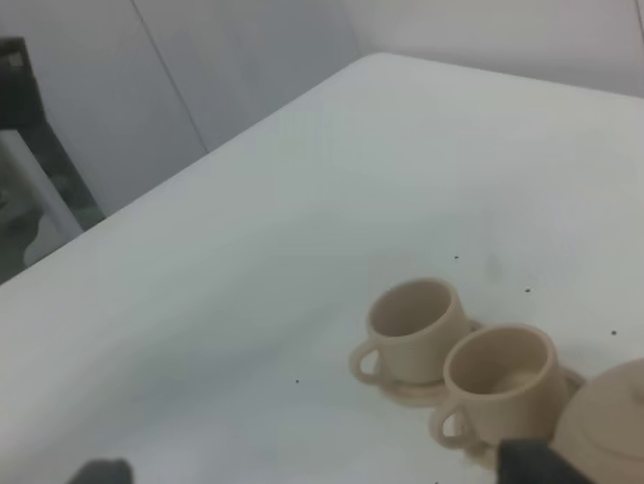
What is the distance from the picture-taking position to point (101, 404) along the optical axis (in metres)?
0.620

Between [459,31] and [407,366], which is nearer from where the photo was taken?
[407,366]

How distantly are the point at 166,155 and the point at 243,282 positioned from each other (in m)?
1.072

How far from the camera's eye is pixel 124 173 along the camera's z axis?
6.288ft

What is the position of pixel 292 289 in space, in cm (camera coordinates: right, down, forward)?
(-2.2, 3.6, 65.0)

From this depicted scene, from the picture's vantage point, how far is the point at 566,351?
48.6 centimetres

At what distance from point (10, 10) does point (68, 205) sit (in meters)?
1.164

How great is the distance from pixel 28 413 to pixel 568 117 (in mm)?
488

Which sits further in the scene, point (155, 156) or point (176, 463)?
point (155, 156)

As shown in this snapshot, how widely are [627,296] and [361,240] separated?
22.5 cm

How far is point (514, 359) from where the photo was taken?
1.478ft

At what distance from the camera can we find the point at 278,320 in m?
0.620

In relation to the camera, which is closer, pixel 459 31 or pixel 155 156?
pixel 459 31

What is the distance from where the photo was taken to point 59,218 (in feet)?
9.497

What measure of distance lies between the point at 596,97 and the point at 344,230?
0.234 metres

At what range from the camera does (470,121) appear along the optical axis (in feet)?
2.526

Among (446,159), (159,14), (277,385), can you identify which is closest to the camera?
(277,385)

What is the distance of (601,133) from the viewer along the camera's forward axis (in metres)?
0.668

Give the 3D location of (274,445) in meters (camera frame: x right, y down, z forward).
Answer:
(-0.028, 0.122, 0.507)

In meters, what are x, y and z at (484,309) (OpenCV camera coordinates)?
(0.103, 0.043, 0.546)

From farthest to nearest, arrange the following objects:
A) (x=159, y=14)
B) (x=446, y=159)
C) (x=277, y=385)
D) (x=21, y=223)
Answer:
(x=21, y=223)
(x=159, y=14)
(x=446, y=159)
(x=277, y=385)

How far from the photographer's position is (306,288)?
64.4 centimetres

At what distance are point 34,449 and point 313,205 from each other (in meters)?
0.309
